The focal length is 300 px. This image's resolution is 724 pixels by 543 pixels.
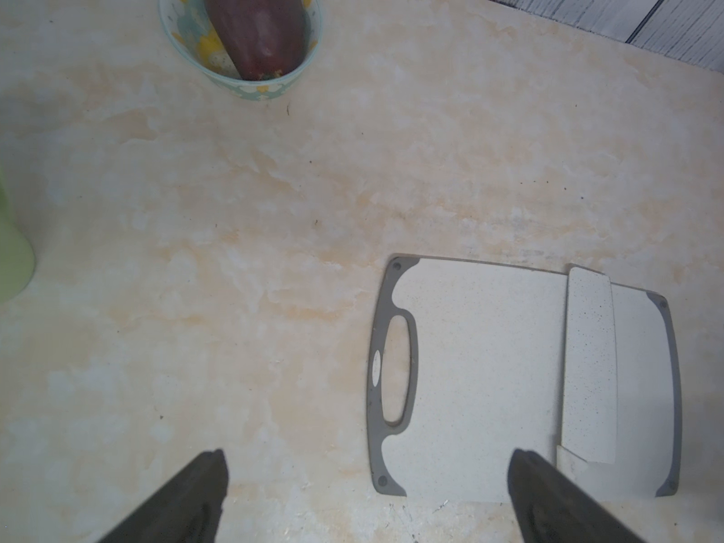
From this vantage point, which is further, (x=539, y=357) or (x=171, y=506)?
(x=539, y=357)

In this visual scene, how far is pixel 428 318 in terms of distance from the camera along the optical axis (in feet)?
0.935

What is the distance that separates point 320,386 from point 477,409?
14.8 centimetres

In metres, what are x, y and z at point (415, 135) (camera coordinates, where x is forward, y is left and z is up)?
(0.313, -0.054, 0.128)

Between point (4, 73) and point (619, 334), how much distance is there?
60.3 cm

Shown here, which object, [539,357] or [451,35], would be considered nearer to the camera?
[539,357]

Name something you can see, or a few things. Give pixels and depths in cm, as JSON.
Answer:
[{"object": "dark end trims", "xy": [673, 376], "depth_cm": 33.6}, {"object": "small bowl", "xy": [243, 87], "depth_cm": 24.0}, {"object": "dark red vegetable", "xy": [259, 37], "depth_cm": 22.7}]

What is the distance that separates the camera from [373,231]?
28.7 centimetres

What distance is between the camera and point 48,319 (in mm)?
220

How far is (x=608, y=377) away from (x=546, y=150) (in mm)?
235

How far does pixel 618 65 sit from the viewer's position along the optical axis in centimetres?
39.2

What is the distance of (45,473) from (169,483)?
0.777 ft

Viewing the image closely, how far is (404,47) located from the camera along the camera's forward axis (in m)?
0.327

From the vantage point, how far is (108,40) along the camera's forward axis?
0.859 ft

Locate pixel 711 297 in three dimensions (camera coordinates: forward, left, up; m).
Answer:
(0.366, -0.413, -0.028)

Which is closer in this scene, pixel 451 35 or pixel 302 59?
pixel 302 59

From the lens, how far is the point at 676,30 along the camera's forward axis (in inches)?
15.46

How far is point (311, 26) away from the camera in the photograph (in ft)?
0.828
